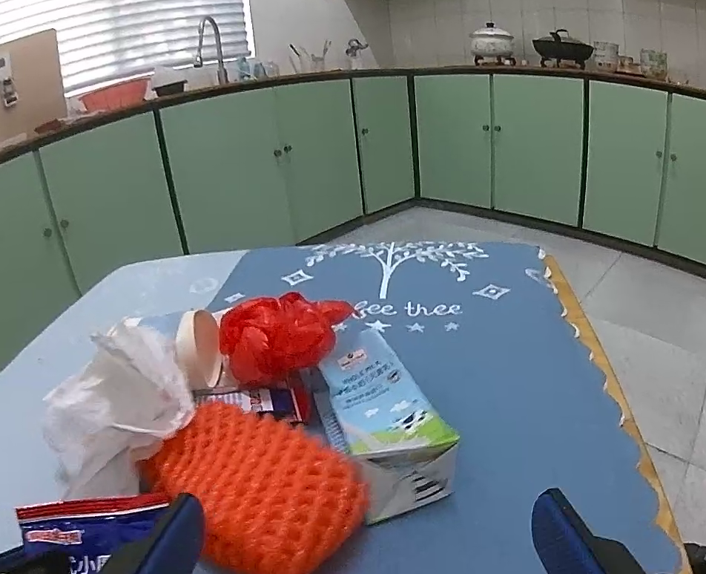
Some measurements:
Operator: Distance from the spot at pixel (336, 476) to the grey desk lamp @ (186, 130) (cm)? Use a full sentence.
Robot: This photo doesn't show any grey desk lamp.
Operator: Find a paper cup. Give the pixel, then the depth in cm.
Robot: (199, 347), 26 centimeters
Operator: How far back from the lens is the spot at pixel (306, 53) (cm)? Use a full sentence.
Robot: Looking through the camera, the spot at pixel (306, 53) is about 235 centimeters away.
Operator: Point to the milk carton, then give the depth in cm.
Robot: (391, 428), 22 centimeters
